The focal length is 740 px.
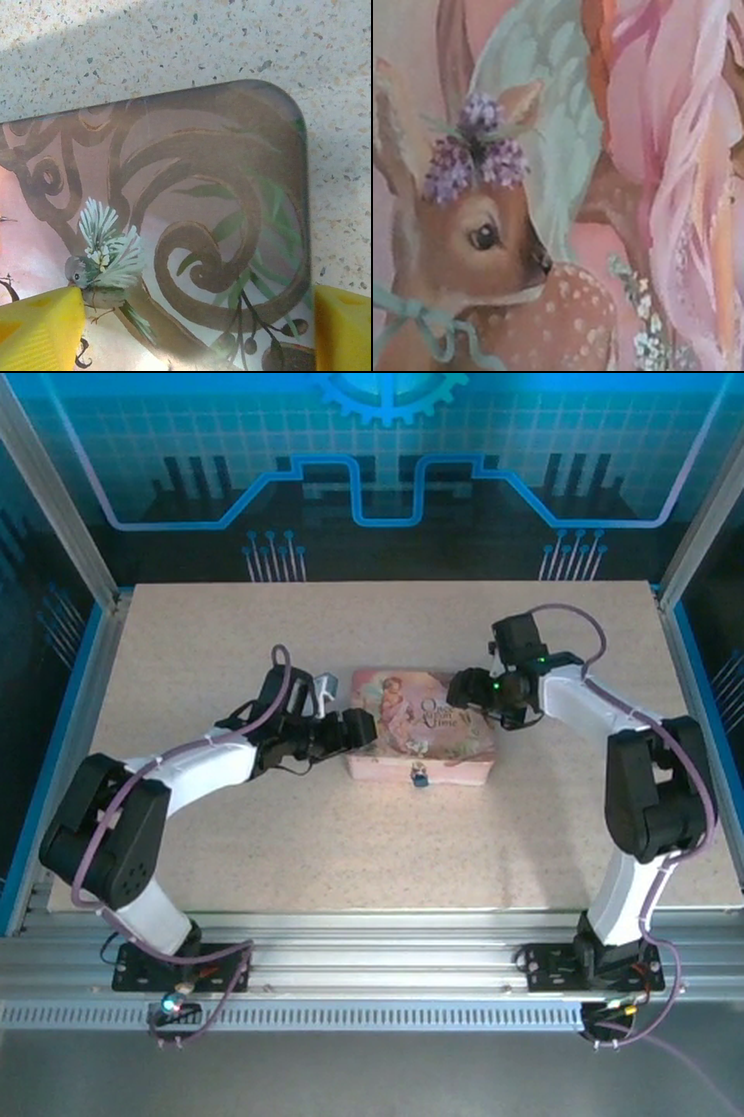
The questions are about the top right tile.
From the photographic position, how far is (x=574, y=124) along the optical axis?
0.365 feet

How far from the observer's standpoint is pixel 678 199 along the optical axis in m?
0.131

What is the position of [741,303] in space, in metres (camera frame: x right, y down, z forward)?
(0.035, 0.023, 0.147)

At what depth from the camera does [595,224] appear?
0.114m

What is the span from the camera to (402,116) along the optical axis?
8.7 cm

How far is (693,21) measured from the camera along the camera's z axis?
0.450 ft

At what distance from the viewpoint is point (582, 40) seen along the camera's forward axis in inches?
4.45

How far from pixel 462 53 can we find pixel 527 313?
0.036m

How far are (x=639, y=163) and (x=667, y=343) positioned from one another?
3.1 cm

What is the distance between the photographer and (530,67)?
0.104 metres

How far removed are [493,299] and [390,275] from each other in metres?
0.017

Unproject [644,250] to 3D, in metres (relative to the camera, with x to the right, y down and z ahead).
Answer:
(0.014, 0.011, 0.123)

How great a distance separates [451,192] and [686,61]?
0.200ft

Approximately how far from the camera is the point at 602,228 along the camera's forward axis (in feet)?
0.378

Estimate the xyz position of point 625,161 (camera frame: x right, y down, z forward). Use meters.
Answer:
(0.010, -0.004, 0.120)

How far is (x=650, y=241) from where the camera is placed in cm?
12.4
